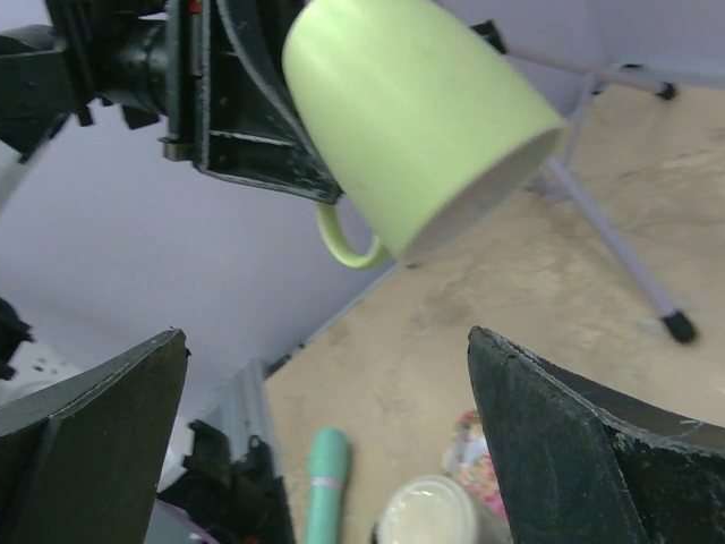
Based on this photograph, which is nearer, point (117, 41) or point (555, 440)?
point (555, 440)

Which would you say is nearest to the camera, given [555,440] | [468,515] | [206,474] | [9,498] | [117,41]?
[9,498]

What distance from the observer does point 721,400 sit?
1.271 ft

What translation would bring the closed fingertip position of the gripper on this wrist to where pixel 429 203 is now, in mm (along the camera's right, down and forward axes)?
(35, -51, 21)

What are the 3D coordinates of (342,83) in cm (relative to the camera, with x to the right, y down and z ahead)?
(-0.8, -7.1, 18.5)

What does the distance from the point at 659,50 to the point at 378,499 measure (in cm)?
68.1

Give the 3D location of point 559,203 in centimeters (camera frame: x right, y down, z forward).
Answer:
(24.5, -8.6, 63.7)

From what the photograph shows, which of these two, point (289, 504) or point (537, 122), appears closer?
point (537, 122)

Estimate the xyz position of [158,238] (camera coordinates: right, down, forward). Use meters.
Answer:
(-0.299, -0.049, 0.698)

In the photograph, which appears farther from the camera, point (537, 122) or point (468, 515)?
point (468, 515)

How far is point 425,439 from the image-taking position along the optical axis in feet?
1.72

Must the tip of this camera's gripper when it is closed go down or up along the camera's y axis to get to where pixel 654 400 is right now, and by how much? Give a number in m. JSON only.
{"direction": "down", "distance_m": 0.077}

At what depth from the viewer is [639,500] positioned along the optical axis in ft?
0.23

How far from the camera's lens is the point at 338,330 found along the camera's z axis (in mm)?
750

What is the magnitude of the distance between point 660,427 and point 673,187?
22.11 inches

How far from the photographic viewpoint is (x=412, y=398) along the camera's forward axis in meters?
0.57

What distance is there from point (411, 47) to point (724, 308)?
398 millimetres

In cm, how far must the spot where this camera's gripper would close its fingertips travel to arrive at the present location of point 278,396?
62.0

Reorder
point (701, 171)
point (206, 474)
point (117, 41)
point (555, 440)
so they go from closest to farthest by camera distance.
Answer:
1. point (555, 440)
2. point (117, 41)
3. point (206, 474)
4. point (701, 171)

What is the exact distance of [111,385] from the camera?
0.309ft

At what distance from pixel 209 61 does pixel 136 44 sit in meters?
0.07

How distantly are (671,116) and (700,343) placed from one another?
33.0 centimetres

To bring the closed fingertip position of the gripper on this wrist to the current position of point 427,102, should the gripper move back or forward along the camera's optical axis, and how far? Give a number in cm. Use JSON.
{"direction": "forward", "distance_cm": 2.3}

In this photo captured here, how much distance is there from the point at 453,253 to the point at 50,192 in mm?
556

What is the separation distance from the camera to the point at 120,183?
649 mm

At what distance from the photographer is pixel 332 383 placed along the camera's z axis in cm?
67.5

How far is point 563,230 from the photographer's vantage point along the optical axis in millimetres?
603
